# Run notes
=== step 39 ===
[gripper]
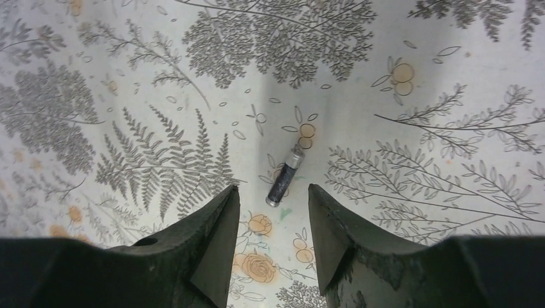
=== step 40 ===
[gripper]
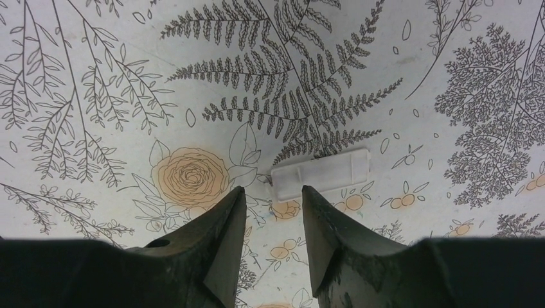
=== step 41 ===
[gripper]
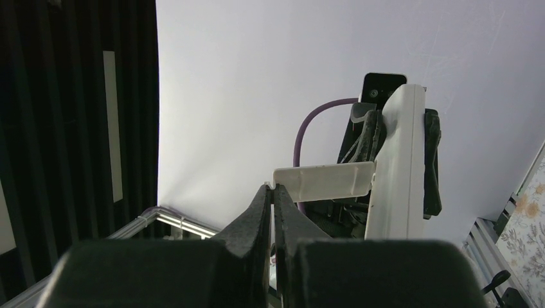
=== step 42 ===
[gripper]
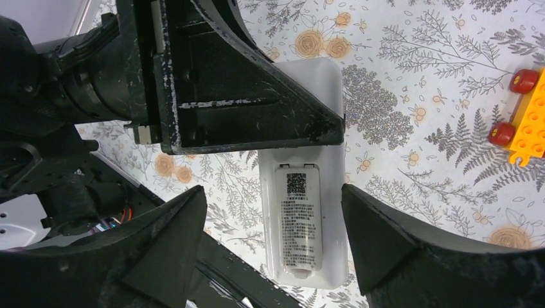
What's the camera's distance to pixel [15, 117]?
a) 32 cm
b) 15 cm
b)
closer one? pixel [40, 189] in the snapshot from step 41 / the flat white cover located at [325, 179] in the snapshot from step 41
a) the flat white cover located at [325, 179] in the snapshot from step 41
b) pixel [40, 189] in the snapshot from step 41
a)
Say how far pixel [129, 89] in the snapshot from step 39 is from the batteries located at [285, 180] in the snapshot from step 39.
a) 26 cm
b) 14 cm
b)
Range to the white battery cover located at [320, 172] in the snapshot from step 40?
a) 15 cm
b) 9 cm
a)
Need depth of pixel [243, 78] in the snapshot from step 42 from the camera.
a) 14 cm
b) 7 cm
a)
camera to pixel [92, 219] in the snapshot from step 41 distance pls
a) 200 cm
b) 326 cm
a)
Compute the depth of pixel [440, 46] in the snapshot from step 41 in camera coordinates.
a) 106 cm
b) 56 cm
b)
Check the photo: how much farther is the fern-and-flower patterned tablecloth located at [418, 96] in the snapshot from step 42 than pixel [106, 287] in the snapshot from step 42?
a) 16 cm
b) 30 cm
b)
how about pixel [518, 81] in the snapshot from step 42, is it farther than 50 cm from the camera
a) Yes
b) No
b)
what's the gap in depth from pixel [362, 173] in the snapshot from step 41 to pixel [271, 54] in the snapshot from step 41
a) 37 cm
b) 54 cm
b)
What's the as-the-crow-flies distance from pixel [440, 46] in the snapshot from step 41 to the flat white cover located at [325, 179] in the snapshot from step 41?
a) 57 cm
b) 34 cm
a)
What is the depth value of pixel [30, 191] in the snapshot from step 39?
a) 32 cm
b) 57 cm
a)
